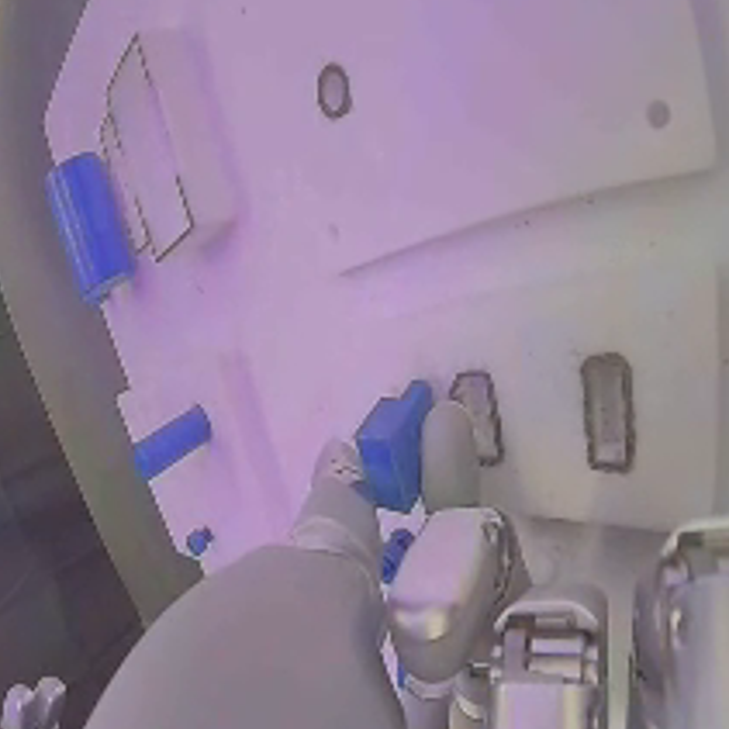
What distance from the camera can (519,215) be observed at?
0.382 feet

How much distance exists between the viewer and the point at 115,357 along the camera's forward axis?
0.328 metres

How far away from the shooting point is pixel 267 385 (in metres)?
0.204

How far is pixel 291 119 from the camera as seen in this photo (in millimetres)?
150

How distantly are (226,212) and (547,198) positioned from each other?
0.124m

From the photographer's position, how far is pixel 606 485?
0.108 m

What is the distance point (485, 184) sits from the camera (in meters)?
0.113

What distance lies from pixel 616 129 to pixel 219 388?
174mm

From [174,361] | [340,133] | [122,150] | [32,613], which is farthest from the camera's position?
[32,613]

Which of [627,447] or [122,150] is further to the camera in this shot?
[122,150]

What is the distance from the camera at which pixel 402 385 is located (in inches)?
5.75

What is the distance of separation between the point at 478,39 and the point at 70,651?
107.8cm

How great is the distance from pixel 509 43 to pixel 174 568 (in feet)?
1.325

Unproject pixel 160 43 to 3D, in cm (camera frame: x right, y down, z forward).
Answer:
(-7.5, -10.4, 16.6)

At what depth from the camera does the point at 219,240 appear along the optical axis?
0.200 metres

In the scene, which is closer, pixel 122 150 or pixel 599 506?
pixel 599 506

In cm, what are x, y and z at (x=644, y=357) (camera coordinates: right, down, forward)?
(6.2, -0.5, 9.7)

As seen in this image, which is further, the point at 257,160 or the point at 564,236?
the point at 257,160

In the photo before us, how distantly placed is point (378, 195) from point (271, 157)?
0.051 metres

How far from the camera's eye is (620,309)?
0.324ft

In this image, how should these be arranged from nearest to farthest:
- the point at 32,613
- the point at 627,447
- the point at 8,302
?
the point at 627,447, the point at 8,302, the point at 32,613

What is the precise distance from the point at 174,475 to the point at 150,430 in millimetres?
28

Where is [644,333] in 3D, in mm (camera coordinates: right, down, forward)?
(61, -9, 96)
